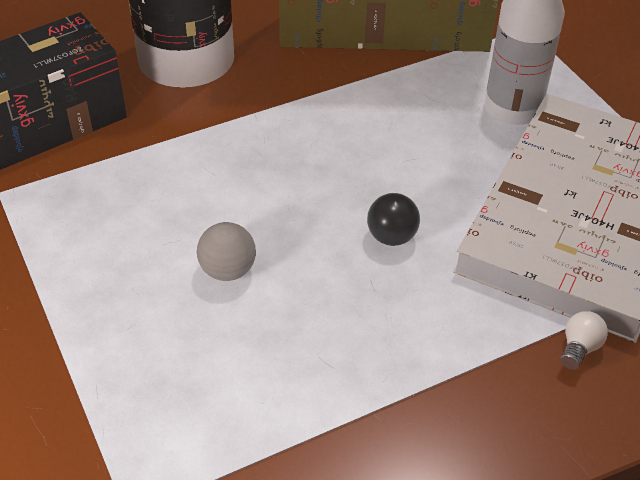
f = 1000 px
* **the bulb located at (583,338) depth (cm):** 67
* **the ball located at (393,219) depth (cm):** 73
* **point (515,13) depth (cm):** 78
* **point (359,3) depth (cm):** 88
* **point (225,395) depth (cm):** 66
* **point (44,14) depth (cm):** 95
